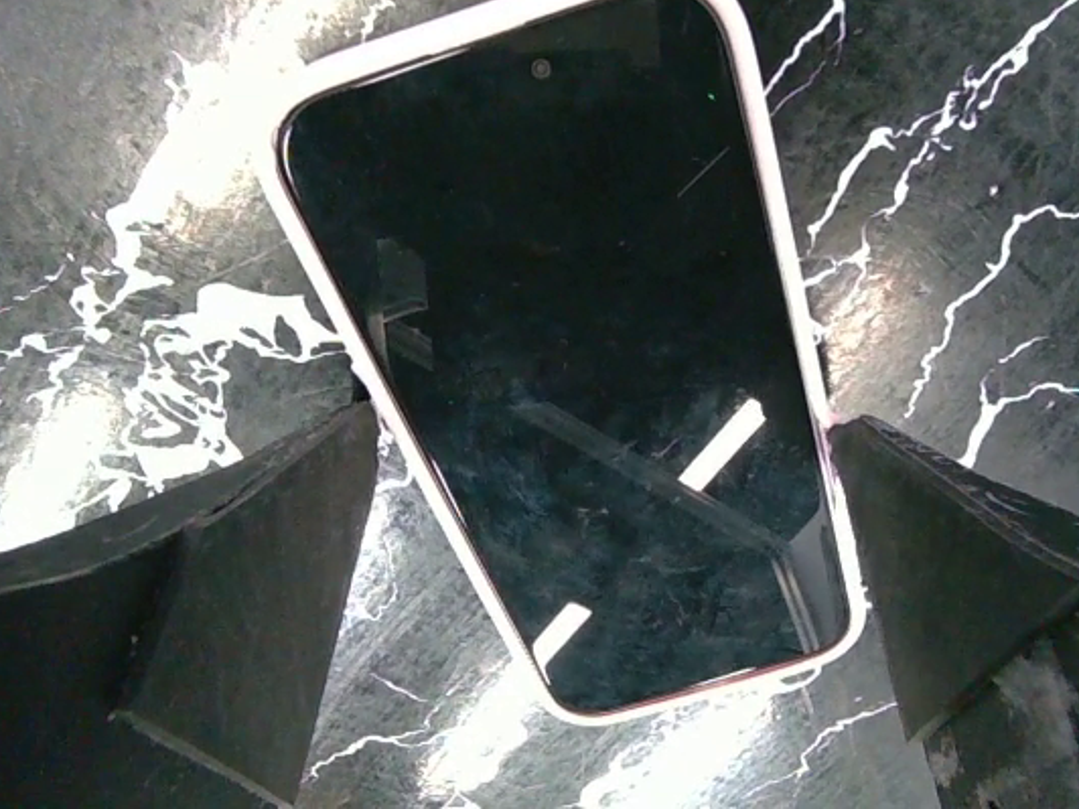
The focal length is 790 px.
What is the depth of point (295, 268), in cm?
13.6
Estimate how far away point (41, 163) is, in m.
0.125
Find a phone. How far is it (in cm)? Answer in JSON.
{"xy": [526, 191], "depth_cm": 12.3}
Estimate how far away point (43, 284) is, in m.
0.134
